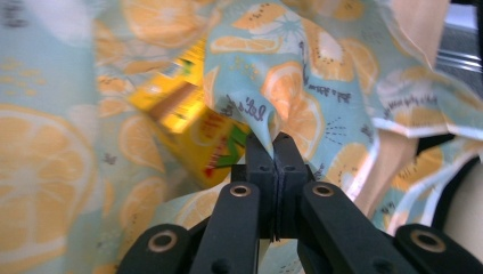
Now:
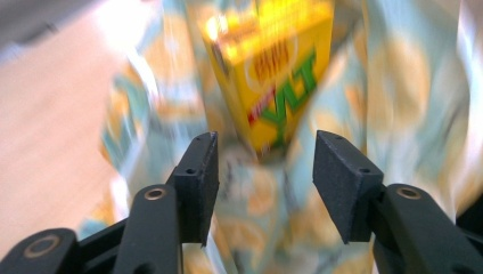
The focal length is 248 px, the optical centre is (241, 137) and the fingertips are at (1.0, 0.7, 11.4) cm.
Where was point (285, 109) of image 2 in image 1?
[237, 150]
